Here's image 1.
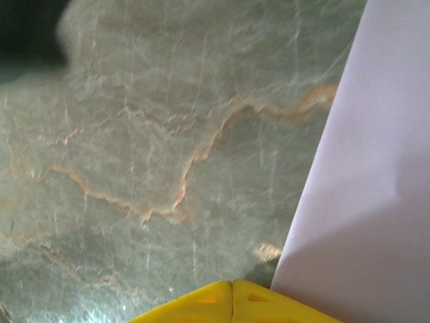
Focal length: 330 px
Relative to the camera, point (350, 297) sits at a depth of 7.4 cm.
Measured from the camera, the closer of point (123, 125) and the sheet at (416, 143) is the sheet at (416, 143).
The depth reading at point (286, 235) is 8.5 cm.
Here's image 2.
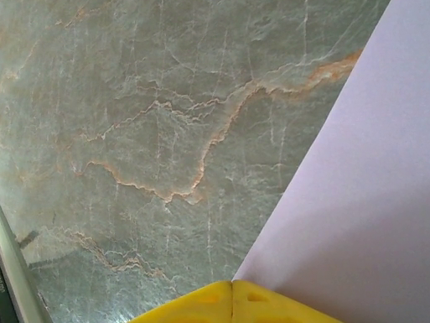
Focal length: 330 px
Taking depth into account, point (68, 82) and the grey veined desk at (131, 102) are 9.0 cm apart.
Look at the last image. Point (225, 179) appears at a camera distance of 10.8 cm.
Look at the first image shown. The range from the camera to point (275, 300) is 7.6 cm.
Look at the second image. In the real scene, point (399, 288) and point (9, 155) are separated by 35.7 cm, point to point.
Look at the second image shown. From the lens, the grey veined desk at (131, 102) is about 16.0 cm away.
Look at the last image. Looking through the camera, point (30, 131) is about 28.0 cm away.
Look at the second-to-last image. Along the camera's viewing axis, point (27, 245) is 19.0 cm out.
